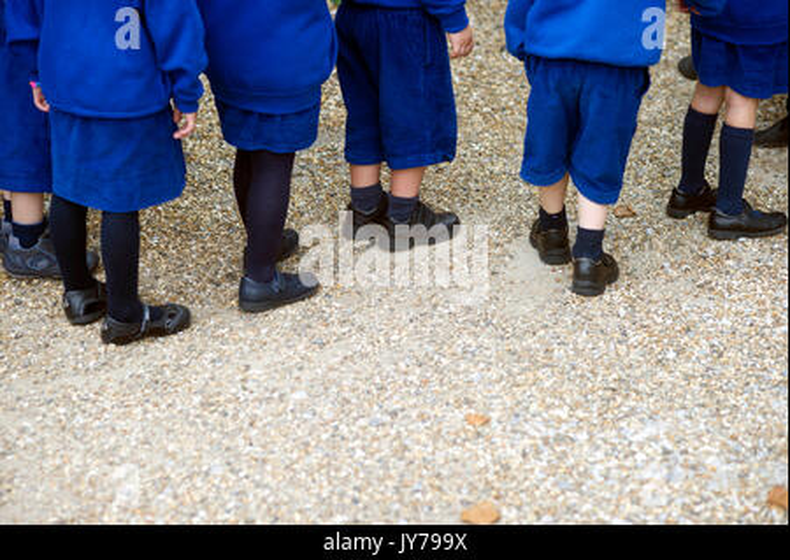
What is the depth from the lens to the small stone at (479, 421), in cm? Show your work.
Edges: (465, 417), (490, 421)
True size across the view ≈ 7.4 cm
Size in the image = √((490 - 465)² + (421 - 417)²) = 25 px
Focal length ≈ 940 px
Depth = focal length × true size / size in the image = 940 × 7.4 / 25 = 278.2 cm
